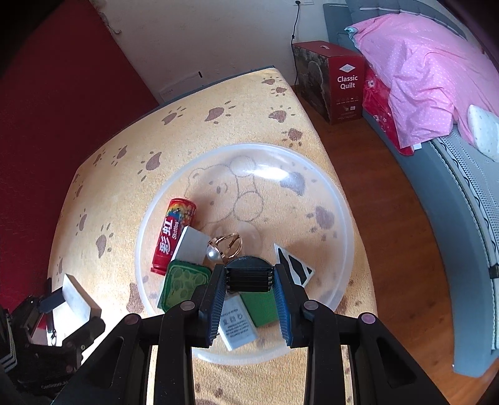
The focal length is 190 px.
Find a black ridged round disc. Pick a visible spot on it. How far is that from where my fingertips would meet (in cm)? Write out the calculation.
Where the fingertips would meet: pixel (252, 272), depth ≈ 12.9 cm
Black ridged round disc: pixel (249, 274), depth ≈ 11.4 cm
Forward = object depth − fingertip depth = 11.4 − 12.9 = -1.5 cm
Right of the fingertips ≈ -0.2 cm
Down from the fingertips ≈ -0.3 cm
Total distance = √(forward² + right² + down²) = √((-1.5)² + (-0.2)² + (-0.3)²) = 1.5 cm
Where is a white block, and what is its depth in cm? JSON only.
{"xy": [193, 245], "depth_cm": 18.8}
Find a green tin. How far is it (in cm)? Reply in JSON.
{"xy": [182, 285], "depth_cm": 15.3}
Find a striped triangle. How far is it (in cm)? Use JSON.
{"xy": [296, 269], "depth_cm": 14.6}
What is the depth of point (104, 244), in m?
0.267
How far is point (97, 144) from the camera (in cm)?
67.5
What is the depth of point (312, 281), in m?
0.165
